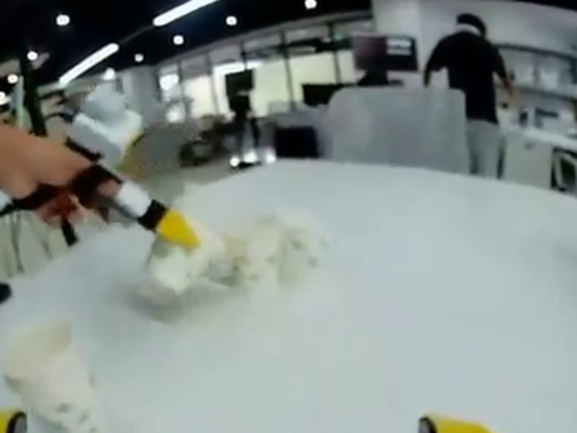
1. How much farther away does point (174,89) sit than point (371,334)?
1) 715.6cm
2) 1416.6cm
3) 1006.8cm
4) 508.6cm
4
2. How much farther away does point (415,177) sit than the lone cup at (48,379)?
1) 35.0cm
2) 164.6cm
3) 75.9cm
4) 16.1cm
3
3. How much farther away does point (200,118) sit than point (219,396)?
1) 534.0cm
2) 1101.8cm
1
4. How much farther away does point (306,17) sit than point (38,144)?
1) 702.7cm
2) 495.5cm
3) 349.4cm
2
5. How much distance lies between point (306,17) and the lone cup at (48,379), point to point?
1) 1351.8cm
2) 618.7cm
2
